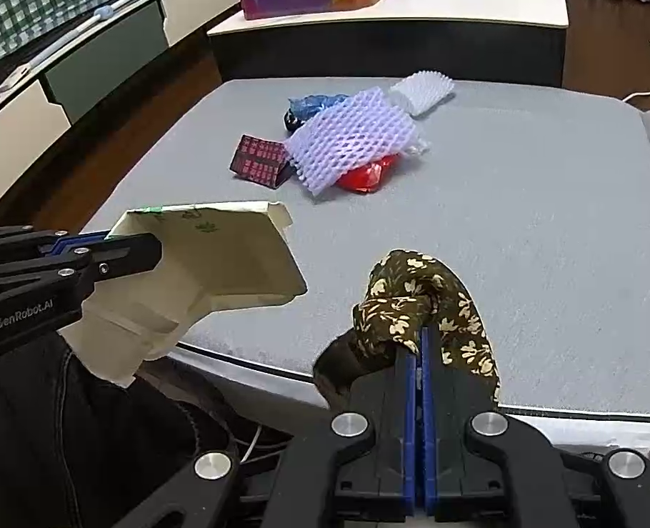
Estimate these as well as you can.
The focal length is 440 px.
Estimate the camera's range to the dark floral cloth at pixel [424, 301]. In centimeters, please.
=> 12.2 cm
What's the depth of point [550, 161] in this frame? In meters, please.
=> 0.418 m
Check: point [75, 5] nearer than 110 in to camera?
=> Yep
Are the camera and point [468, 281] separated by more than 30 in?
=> Nope
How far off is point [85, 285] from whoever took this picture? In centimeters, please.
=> 15.7 cm
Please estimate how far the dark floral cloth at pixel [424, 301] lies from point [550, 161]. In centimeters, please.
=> 38.4 cm
